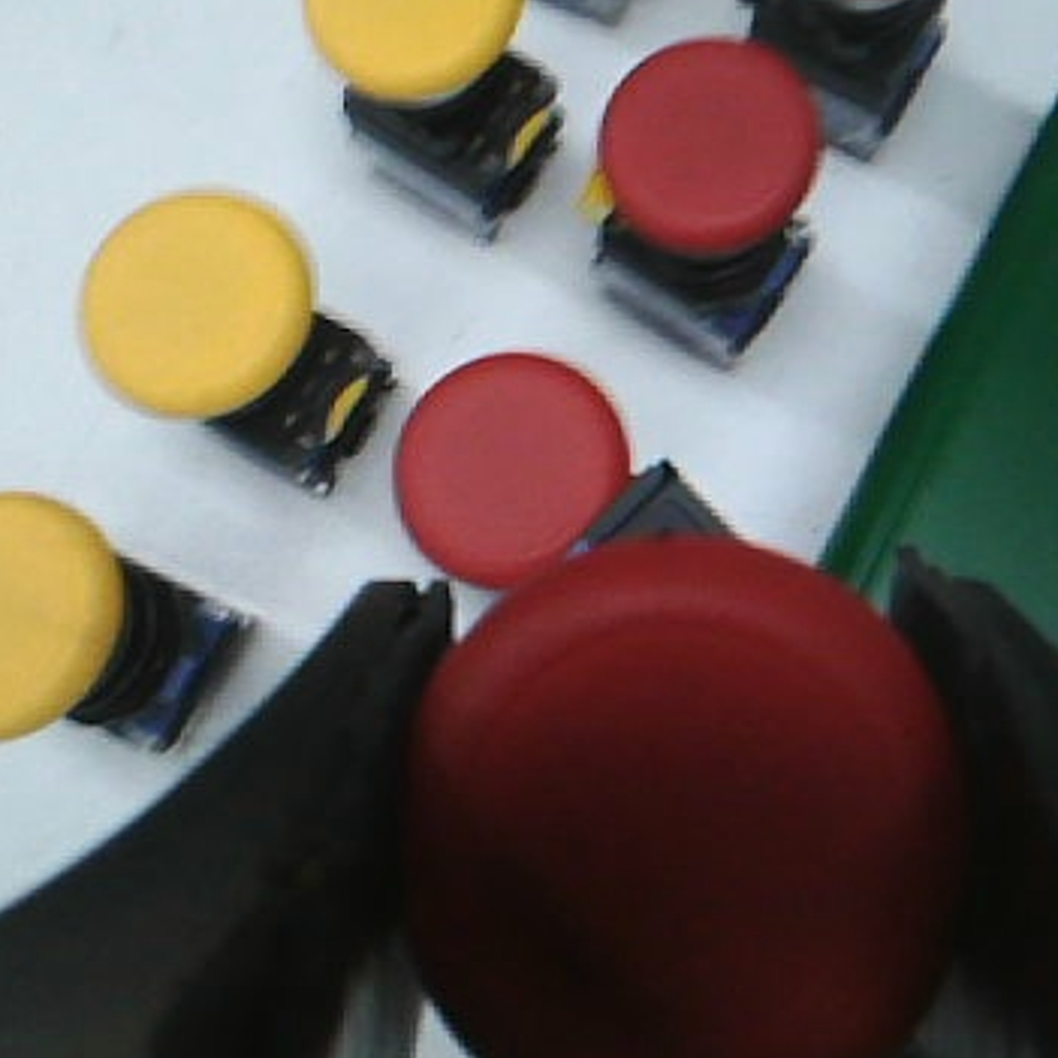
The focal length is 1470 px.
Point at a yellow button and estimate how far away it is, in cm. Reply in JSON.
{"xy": [4, 601], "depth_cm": 23.1}
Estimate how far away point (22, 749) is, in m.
0.297
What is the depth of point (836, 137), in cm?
32.0
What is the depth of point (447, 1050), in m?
0.282
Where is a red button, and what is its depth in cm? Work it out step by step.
Pixel: (513, 453)
Edge pixels: (421, 547), (589, 379)
Span in pixels = √((589 - 421)² + (547 - 379)²) = 238 px
Physical span ≈ 3.7 cm
Distance = focal length · physical span / span in pixels = 1470 · 3.7 / 238 = 22.9 cm
